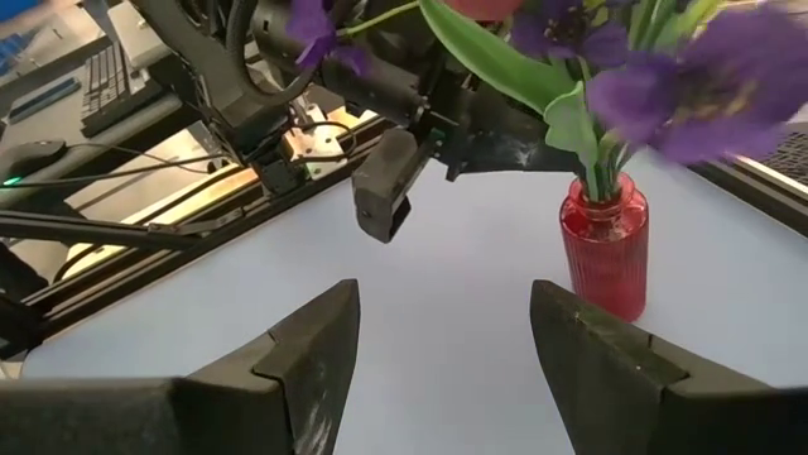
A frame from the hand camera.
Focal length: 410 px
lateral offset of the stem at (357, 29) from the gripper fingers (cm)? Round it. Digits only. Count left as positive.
4
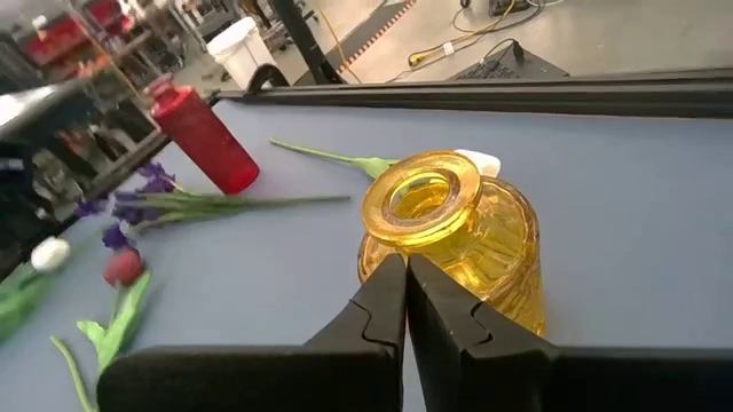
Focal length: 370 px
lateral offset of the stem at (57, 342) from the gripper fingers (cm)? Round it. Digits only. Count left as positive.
31
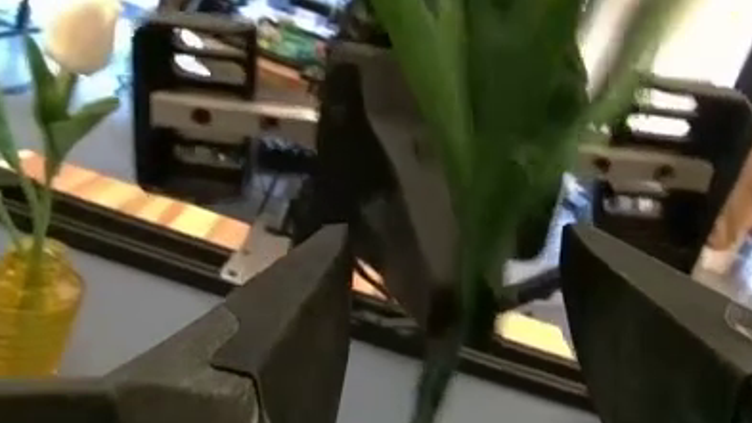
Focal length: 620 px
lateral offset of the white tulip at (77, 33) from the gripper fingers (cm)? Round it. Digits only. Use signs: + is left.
17
